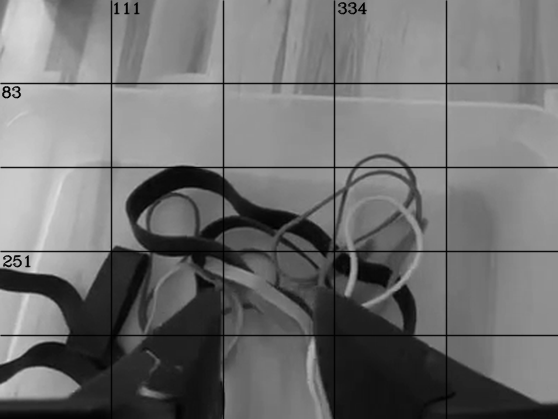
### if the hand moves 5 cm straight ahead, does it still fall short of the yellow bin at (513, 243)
yes

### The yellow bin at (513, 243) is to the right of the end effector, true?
yes

